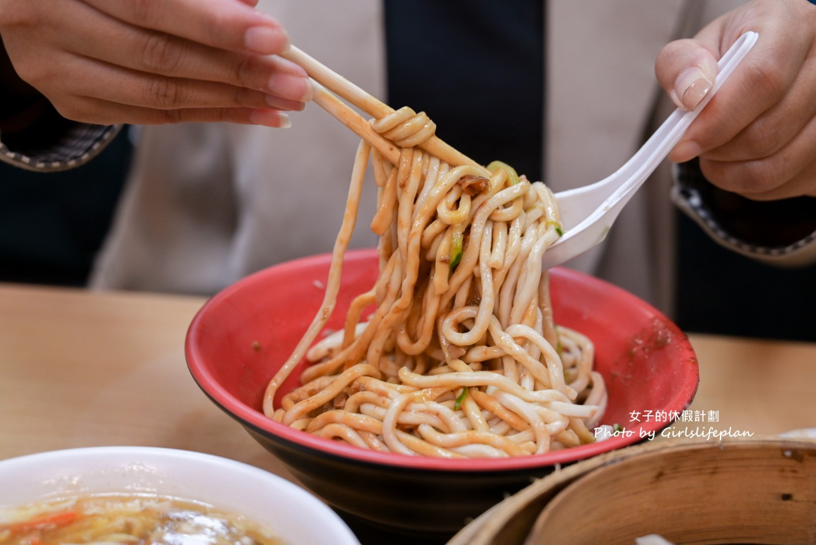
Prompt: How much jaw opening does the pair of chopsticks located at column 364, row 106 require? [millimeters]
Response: 13 millimeters wide.

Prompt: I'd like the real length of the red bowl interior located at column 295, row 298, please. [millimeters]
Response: Looks like 195 millimeters.

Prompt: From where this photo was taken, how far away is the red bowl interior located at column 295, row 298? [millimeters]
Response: The camera is 383 millimeters from the red bowl interior located at column 295, row 298.

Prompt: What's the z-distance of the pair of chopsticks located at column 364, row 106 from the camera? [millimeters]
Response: Depth: 319 millimeters.

